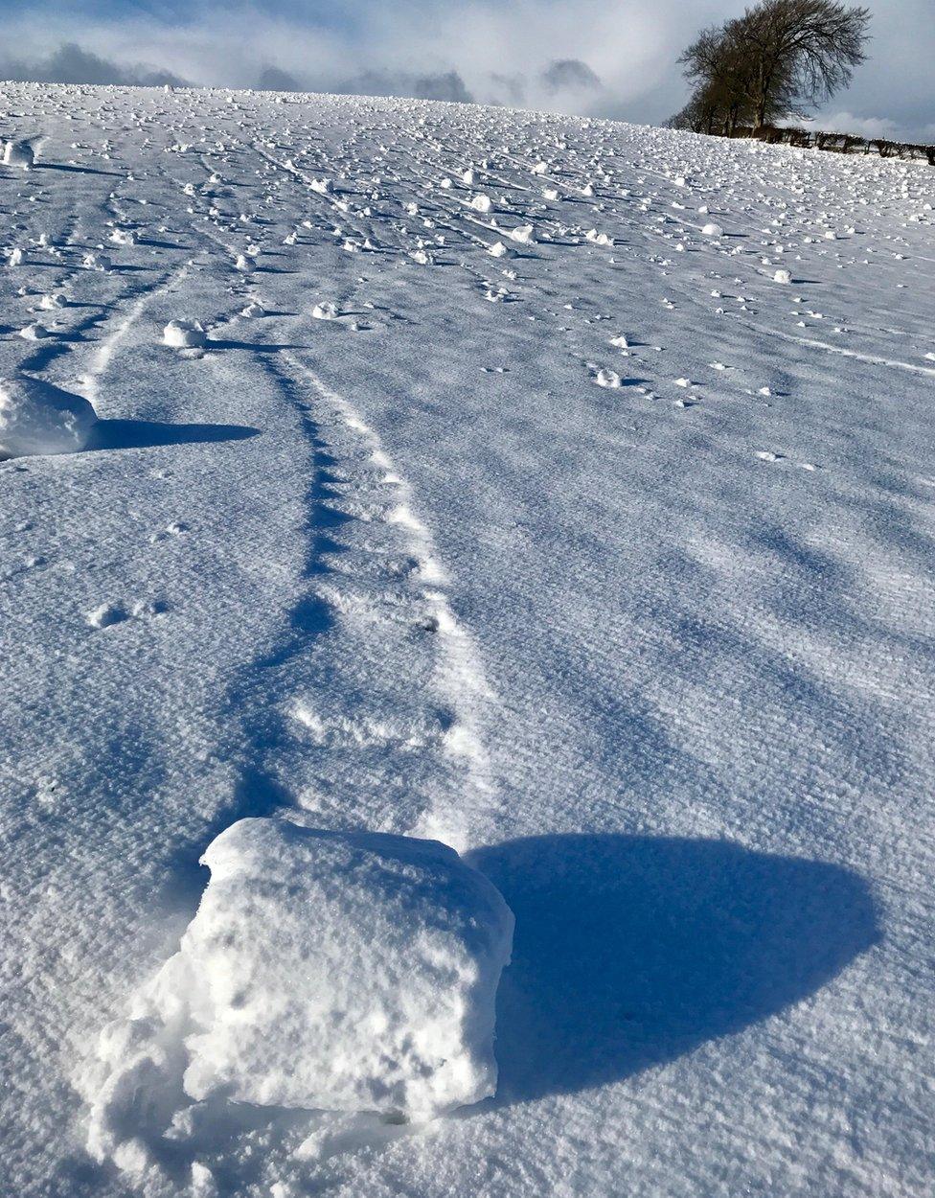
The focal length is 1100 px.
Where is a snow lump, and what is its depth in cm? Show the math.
Pixel: (341, 972)
Edge pixels: (181, 948), (494, 996)
Span in the image = √((494 - 181)² + (996 - 948)²) = 317 px
Real span ≈ 44.0 cm
Depth = focal length × real span / span in the image = 1100 × 44.0 / 317 = 152.7 cm
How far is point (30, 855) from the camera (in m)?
1.811
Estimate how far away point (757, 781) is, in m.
2.112
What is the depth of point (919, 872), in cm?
192.8
